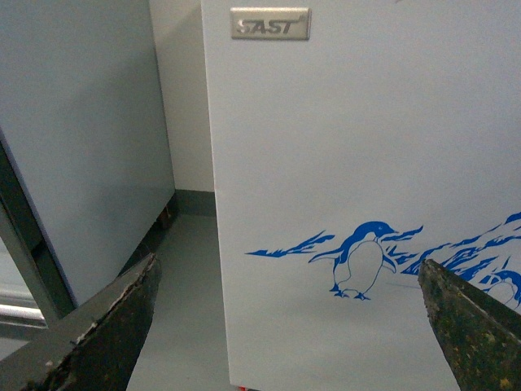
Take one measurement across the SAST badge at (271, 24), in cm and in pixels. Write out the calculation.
True span ≈ 6.9 cm
Opposite edges: (231, 24), (309, 24)
Span in pixels = 309 - 231 = 78 px
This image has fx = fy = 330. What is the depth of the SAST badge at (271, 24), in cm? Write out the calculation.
Depth = focal length · true span / span in pixels = 330 · 6.9 / 78 = 29.2 cm
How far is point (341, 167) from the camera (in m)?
0.340
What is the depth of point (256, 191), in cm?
37.6
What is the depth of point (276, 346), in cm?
51.9
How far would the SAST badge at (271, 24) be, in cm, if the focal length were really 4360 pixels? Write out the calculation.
Depth = focal length · true span / span in pixels = 4360 · 6.9 / 78 = 385.7 cm
